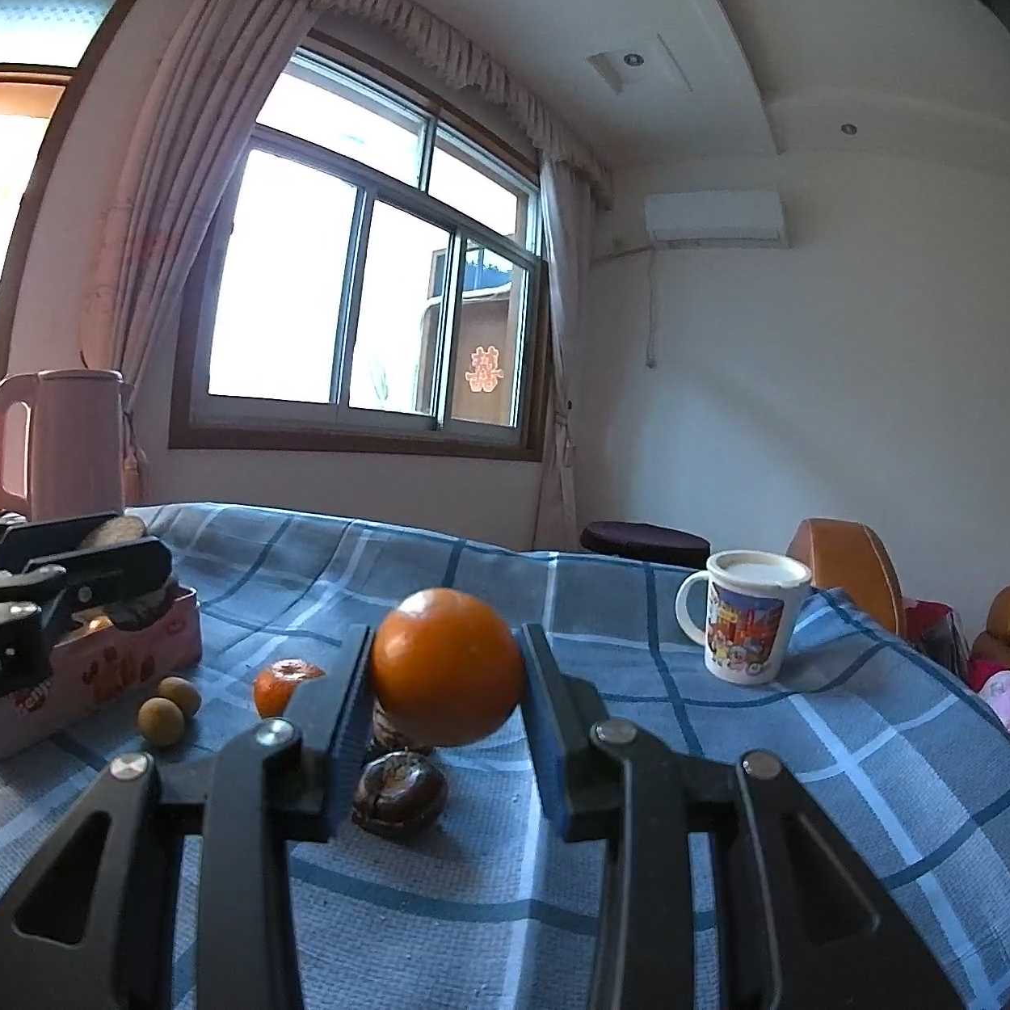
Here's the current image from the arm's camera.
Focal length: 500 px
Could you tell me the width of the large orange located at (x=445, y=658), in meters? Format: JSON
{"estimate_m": 0.031}
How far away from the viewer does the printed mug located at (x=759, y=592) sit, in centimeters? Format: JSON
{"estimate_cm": 32.1}
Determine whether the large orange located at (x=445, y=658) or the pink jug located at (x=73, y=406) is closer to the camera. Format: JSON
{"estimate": "large orange"}
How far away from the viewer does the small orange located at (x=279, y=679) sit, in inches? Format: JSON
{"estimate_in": 10.0}
